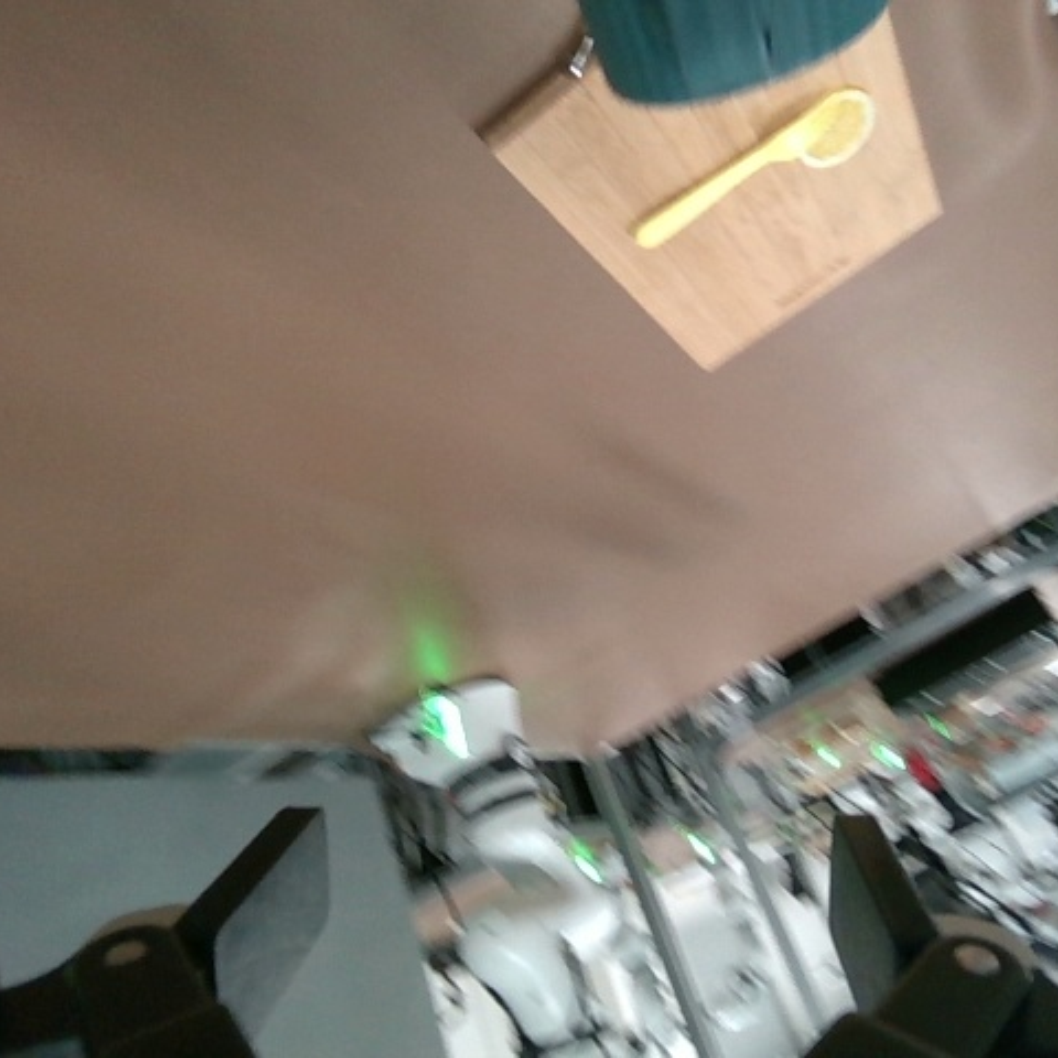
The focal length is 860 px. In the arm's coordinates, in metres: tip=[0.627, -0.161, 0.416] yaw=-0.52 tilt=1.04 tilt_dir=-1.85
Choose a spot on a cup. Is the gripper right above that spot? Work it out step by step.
Cup: at (726, 40)
Going straight down, the gripper lands: above the image
Error right in the image ≈ 0.103 m
Error up in the image ≈ 0.048 m (as if seen from straight overhead; perspective puts the point's pixel below the landing spot)
Image right, in the arm's axes = (cos(yaw), sin(yaw)) = (cos(-0.52), sin(-0.52)) = (0.868, -0.497)
Image up, in the arm's axes = (-sin(yaw), cos(yaw)) = (0.497, 0.868)
Move = error right × image right + error up × image up = 0.103 × (0.868, -0.497) + 0.048 × (0.497, 0.868) = (0.113, -0.010) m
Goal = tip + move = (0.627, -0.161) + (0.113, -0.010) = (0.740, -0.171) m
Distance to move = √(0.113² + (-0.010)²) = 0.113 m
Lined up (within 0.02 m)? 0.113 ≥ 0.02, so no
